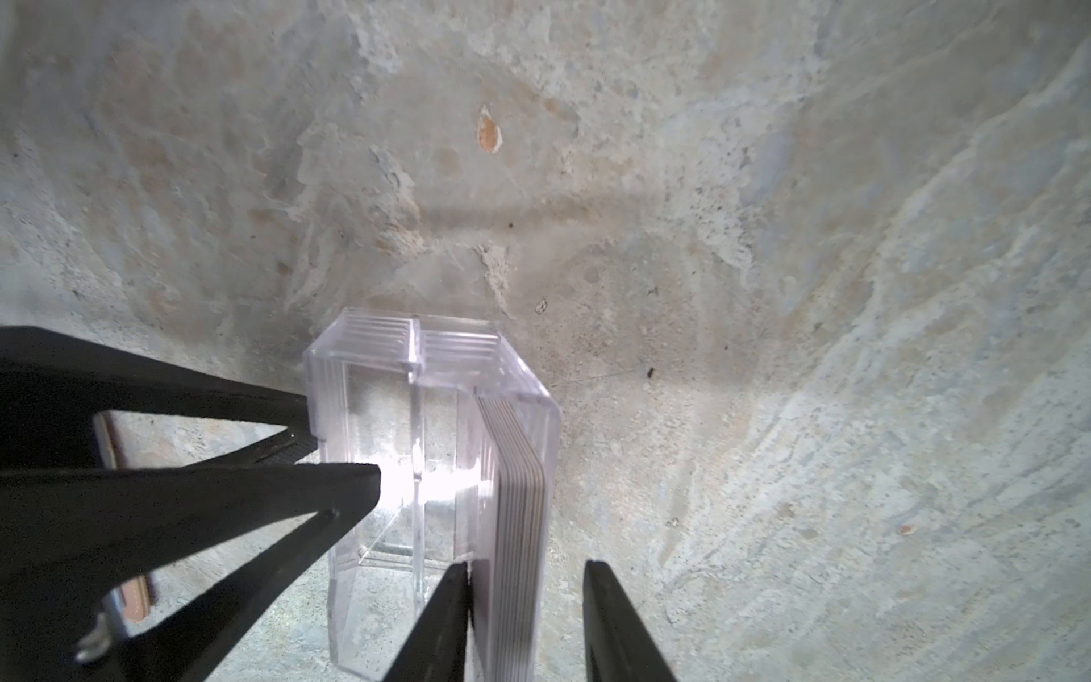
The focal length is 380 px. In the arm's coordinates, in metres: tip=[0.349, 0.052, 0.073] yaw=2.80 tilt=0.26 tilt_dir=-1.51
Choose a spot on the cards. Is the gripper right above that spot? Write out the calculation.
Cards: at (511, 519)
Spot straight below the gripper: (521, 588)
Gap right in the image ≈ 0.000 m
Gap up in the image ≈ 0.028 m
Image right, in the arm's axes = (cos(yaw), sin(yaw)) = (cos(2.80), sin(2.80)) = (-0.942, 0.335)
Image up, in the arm's axes = (-sin(yaw), cos(yaw)) = (-0.335, -0.942)
Move = gap right · image right + gap up · image up = 0.000 · (-0.942, 0.335) + 0.028 · (-0.335, -0.942) = (-0.009, -0.026) m
New position = tip + move = (0.349, 0.052) + (-0.009, -0.026) = (0.340, 0.026) m
Length of the move = √((-0.009)² + (-0.026)²) = 0.028 m
Lined up (within 0.02 m)? 0.028 ≥ 0.02, so no
